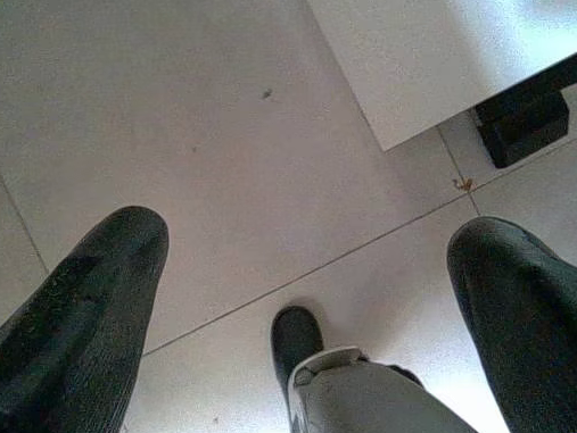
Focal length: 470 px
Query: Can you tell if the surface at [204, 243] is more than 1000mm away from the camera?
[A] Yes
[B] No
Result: B
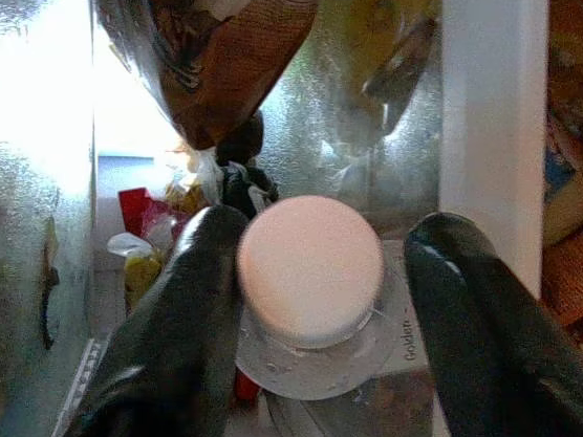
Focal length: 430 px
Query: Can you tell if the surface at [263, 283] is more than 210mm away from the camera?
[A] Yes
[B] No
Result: B
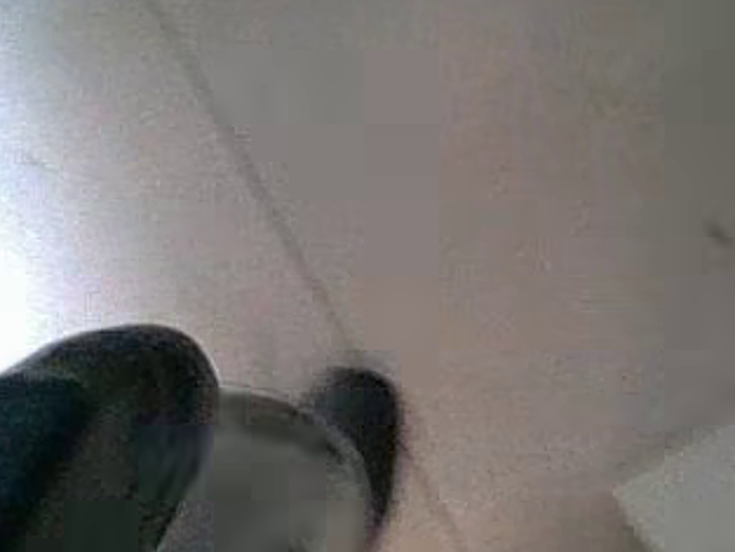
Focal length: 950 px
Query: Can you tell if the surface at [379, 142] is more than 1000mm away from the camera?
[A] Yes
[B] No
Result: B
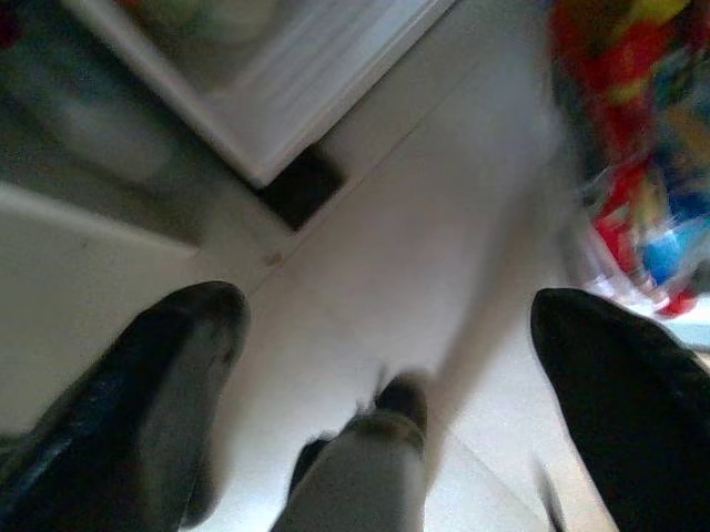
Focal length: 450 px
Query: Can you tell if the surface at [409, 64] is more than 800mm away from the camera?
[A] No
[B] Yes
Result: A
